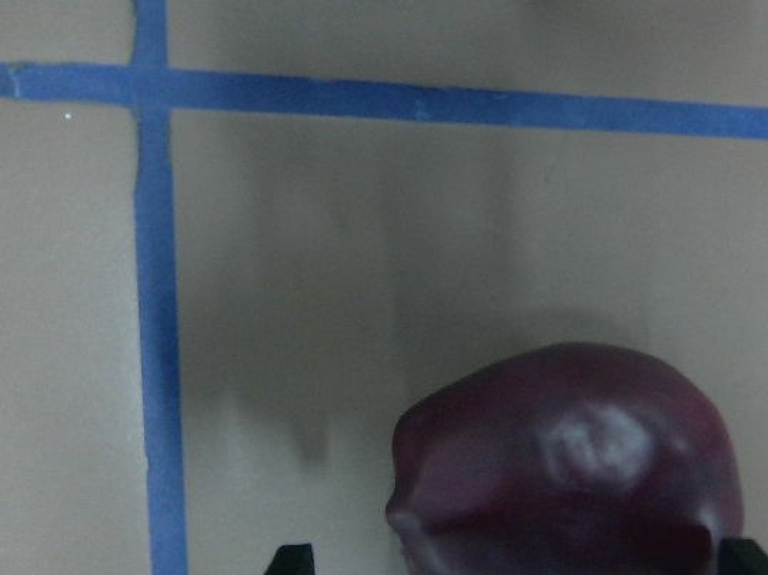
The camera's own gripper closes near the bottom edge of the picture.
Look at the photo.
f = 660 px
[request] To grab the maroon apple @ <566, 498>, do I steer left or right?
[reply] Hmm, right.
